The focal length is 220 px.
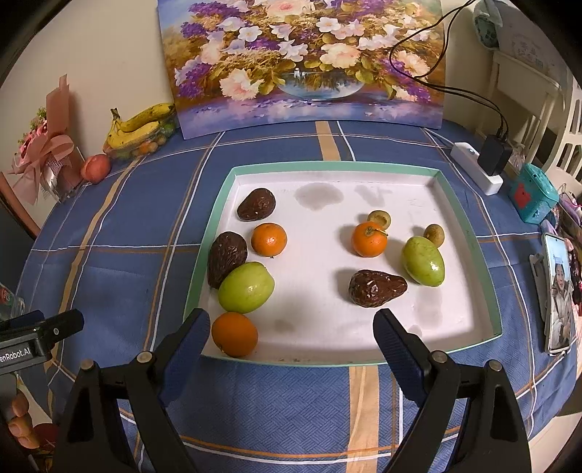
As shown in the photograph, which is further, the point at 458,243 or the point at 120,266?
the point at 120,266

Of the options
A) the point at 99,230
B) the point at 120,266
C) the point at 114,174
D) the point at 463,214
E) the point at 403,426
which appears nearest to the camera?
the point at 403,426

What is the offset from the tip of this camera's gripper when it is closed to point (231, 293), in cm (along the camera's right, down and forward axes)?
(-4.8, -0.2, 4.6)

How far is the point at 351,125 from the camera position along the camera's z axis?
37.8 cm

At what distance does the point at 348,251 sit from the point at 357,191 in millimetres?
94

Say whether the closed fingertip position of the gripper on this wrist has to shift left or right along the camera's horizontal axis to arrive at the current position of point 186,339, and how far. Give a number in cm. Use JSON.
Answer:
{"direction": "left", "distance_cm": 4.3}

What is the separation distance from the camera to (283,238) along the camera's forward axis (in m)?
0.22

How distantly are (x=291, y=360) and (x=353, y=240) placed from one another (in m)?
0.12

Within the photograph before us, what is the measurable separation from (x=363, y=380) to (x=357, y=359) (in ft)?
0.07

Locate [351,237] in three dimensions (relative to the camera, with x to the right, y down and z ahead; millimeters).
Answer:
(61, -12, 216)

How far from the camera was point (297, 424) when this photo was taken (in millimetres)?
141

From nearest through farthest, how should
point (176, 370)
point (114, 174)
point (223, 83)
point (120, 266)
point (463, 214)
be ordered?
point (176, 370) < point (463, 214) < point (120, 266) < point (223, 83) < point (114, 174)

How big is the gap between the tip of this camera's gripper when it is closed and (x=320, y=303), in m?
0.07

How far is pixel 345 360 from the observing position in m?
0.17

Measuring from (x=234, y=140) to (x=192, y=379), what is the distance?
387 millimetres

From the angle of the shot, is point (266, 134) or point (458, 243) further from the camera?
point (266, 134)

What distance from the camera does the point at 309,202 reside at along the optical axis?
26.7 centimetres

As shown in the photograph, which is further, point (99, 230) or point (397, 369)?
point (99, 230)

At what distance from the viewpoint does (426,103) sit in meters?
0.34

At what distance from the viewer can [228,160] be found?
33.5 centimetres

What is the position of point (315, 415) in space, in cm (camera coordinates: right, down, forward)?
(2.1, 13.4, 14.4)

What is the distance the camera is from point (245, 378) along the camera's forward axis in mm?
167

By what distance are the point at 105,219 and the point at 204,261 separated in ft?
0.93

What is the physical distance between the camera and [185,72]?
1.016 feet

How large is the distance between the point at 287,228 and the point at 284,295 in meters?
0.08

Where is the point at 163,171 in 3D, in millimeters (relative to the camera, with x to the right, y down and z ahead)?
(-236, -148, 353)

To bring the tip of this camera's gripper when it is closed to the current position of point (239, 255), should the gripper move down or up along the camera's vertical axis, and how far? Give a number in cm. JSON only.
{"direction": "up", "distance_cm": 3.1}
